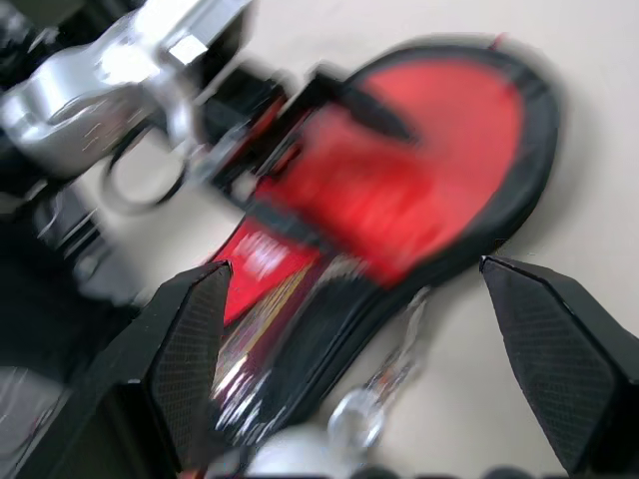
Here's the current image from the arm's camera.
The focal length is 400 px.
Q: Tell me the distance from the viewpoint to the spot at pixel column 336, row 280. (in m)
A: 0.222 m, roughly.
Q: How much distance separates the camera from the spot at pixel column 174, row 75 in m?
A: Close to 0.186 m.
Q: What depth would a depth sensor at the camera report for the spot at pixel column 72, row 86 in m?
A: Its depth is about 0.213 m.
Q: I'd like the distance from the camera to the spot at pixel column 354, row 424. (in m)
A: Approximately 0.206 m.
